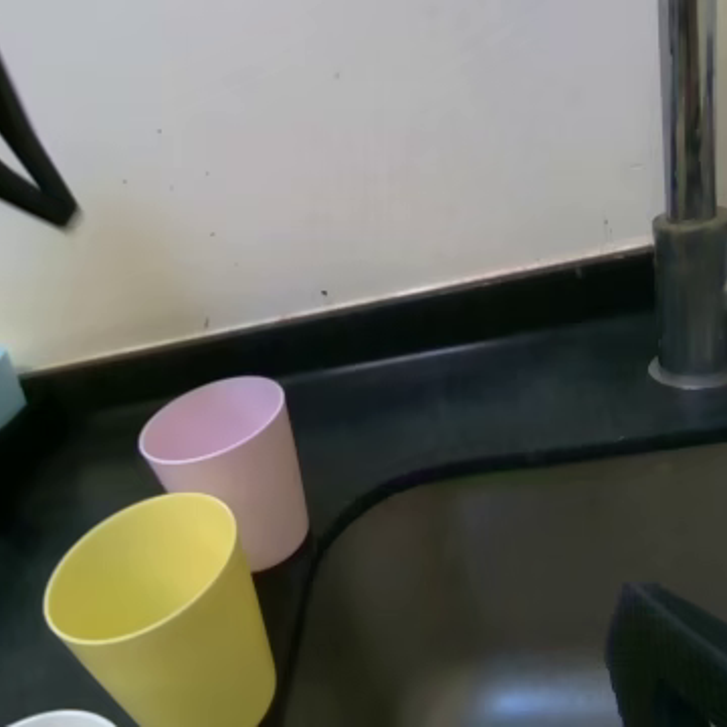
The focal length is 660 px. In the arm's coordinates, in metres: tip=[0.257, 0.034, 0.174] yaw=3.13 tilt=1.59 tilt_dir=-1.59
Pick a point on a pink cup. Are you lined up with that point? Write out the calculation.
Pink cup: at (184, 443)
Where the gripper would land, going straight down: below the image
Offset right in the image ~ -0.093 m
Offset up in the image ~ 0.224 m
Image right, in the arm's axes = (cos(yaw), sin(yaw)) = (cos(3.13), sin(3.13)) = (-1.000, 0.012)
Image up, in the arm's axes = (-sin(yaw), cos(yaw)) = (-0.012, -1.000)
Move = offset right * image right + offset up * image up = -0.093 * (-1.000, 0.012) + 0.224 * (-0.012, -1.000) = (0.090, -0.225) m
Target = tip + move = (0.257, 0.034) + (0.090, -0.225) = (0.347, -0.191) m
Length of the move = sqrt(0.090**2 + (-0.225)**2) = 0.242 m
Lined up (within 0.02 m)? 0.242 >= 0.02, so no
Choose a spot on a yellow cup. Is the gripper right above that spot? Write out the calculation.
Yellow cup: at (190, 667)
Where the gripper would land, going straight down: below the image
Offset right in the image ~ -0.071 m
Offset up in the image ~ 0.086 m
Image right, in the arm's axes = (cos(yaw), sin(yaw)) = (cos(3.13), sin(3.13)) = (-1.000, 0.012)
Image up, in the arm's axes = (-sin(yaw), cos(yaw)) = (-0.012, -1.000)
Move = offset right * image right + offset up * image up = -0.071 * (-1.000, 0.012) + 0.086 * (-0.012, -1.000) = (0.070, -0.087) m
Target = tip + move = (0.257, 0.034) + (0.070, -0.087) = (0.327, -0.053) m
Length of the move = sqrt(0.070**2 + (-0.087)**2) = 0.112 m
Lined up (within 0.02 m)? 0.112 >= 0.02, so no
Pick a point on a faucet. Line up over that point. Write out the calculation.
Faucet: at (715, 281)
Where the gripper would land, going straight down: below the image
Offset right in the image ~ 0.203 m
Offset up in the image ~ 0.272 m
Image right, in the arm's axes = (cos(yaw), sin(yaw)) = (cos(3.13), sin(3.13)) = (-1.000, 0.012)
Image up, in the arm's axes = (-sin(yaw), cos(yaw)) = (-0.012, -1.000)
Move = offset right * image right + offset up * image up = 0.203 * (-1.000, 0.012) + 0.272 * (-0.012, -1.000) = (-0.206, -0.270) m
Target = tip + move = (0.257, 0.034) + (-0.206, -0.270) = (0.051, -0.236) m
Length of the move = sqrt((-0.206)**2 + (-0.270)**2) = 0.340 m
Lined up before the move (within 0.02 m)? 0.340 >= 0.02, so no
